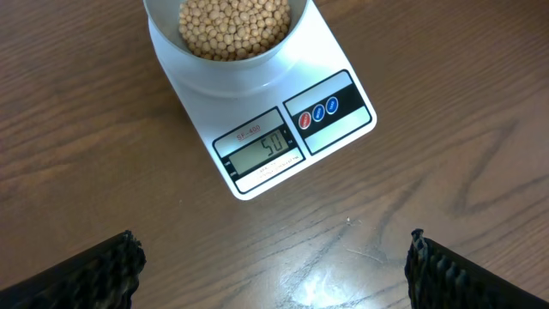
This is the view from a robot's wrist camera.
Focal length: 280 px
[request] Not the length, the width: how wide is the display? Don't use digits.
[reply] two centimetres
[request] Check the length of the display. Don't use digits.
[reply] five centimetres
[request] What's the depth of the scale in this frame? Don't use digits.
[reply] twenty-five centimetres
